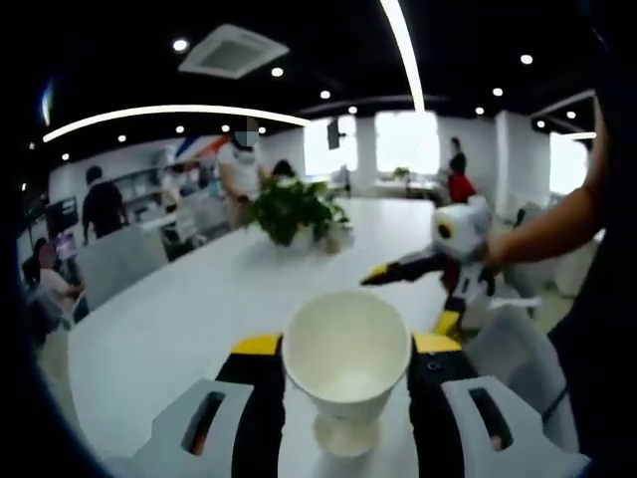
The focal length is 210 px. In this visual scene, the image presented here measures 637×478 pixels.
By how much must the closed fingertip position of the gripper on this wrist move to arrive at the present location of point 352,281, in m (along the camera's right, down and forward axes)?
(0.042, 0.059, 0.521)

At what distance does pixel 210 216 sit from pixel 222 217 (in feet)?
0.592

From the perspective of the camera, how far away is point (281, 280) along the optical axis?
0.672 m

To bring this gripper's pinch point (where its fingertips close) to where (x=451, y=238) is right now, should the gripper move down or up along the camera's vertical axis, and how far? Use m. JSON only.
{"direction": "up", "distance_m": 0.060}

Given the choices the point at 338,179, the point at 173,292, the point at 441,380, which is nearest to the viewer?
the point at 441,380

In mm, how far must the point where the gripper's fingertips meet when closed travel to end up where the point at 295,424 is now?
261

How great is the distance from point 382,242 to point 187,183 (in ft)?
17.109

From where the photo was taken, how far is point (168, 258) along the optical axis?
2.103m

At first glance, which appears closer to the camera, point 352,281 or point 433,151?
point 352,281

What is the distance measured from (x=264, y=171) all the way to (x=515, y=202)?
4.488 metres

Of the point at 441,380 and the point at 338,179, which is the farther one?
the point at 338,179

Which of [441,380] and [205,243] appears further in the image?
[205,243]

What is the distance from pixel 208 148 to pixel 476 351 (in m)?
6.287

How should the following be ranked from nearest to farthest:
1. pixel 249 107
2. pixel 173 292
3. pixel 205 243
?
pixel 173 292
pixel 205 243
pixel 249 107

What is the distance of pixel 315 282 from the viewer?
649 mm

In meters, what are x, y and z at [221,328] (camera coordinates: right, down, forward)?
(-0.299, 0.209, 0.447)

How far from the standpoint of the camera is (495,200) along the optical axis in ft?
13.814

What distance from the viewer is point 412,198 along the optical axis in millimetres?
3124

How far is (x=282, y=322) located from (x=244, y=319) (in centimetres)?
10.8

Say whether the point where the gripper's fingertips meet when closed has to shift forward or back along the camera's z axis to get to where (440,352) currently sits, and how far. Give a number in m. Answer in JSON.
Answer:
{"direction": "back", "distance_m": 0.046}

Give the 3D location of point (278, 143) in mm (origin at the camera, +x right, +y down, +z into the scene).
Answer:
(-1965, -3226, 6013)

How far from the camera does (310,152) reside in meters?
5.871

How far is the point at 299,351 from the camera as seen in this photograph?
0.315 feet

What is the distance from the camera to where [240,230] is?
126.4 centimetres

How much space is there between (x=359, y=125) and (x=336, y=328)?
6.028 metres

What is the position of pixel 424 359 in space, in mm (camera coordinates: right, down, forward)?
(36, 49, 76)

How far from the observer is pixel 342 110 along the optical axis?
5080 mm
